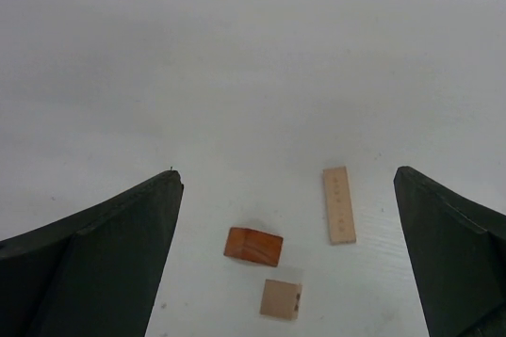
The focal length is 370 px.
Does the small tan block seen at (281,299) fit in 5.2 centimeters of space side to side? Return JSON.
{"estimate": true}
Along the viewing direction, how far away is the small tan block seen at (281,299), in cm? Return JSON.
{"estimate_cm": 33.1}
